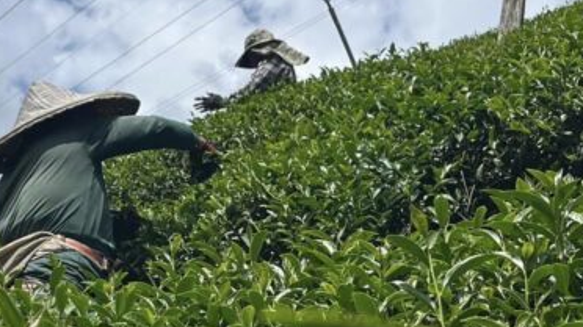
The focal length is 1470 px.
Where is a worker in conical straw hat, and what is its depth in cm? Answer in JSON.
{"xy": [68, 179], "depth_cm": 355.2}
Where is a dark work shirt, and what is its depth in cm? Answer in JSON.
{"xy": [77, 174], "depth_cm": 356.4}
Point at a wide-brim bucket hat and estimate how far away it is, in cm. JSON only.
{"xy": [47, 111], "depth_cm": 372.3}
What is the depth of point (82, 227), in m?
3.485
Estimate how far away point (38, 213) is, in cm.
351.8
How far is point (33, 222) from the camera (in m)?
3.518
